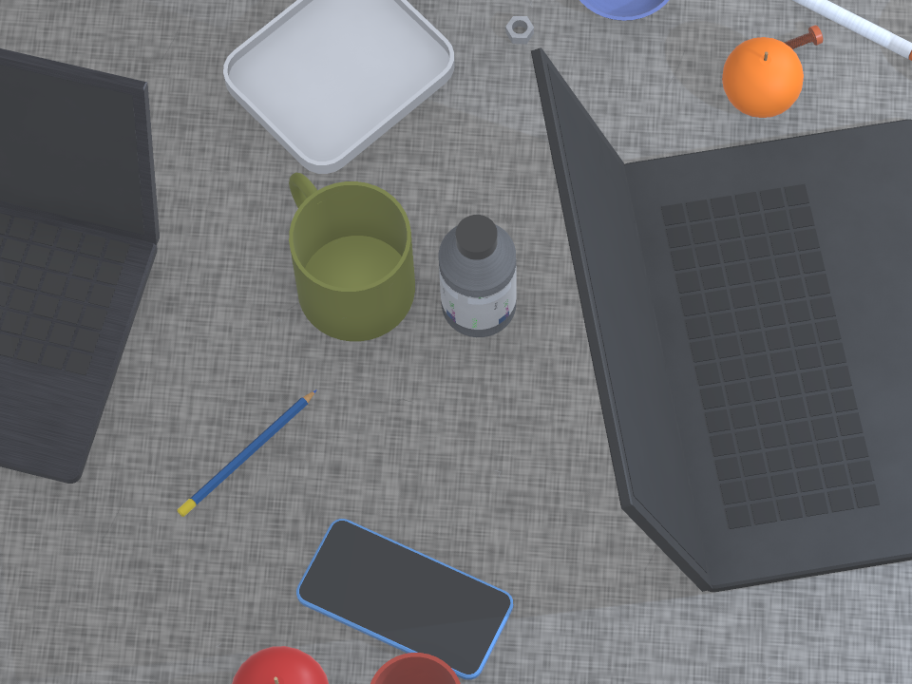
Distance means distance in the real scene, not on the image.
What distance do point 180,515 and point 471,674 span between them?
0.246m

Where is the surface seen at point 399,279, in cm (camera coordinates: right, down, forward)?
(-4.1, -4.5, 224.2)

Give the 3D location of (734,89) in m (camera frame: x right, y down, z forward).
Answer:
(0.212, -0.192, 2.333)

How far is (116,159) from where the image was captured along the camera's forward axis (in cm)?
224.9

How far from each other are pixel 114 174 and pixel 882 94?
0.596m

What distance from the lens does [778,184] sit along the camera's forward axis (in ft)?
7.653

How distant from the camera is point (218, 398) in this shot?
7.499 feet

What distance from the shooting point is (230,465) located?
225.7 cm

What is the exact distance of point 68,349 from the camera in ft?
7.516

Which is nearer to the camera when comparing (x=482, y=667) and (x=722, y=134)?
(x=482, y=667)

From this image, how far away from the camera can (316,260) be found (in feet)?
7.626

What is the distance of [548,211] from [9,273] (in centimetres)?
41.2

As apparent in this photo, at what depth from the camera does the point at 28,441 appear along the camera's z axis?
2262 millimetres

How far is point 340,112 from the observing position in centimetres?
237.5

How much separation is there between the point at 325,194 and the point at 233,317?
128mm

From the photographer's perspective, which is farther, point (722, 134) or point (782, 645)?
point (722, 134)
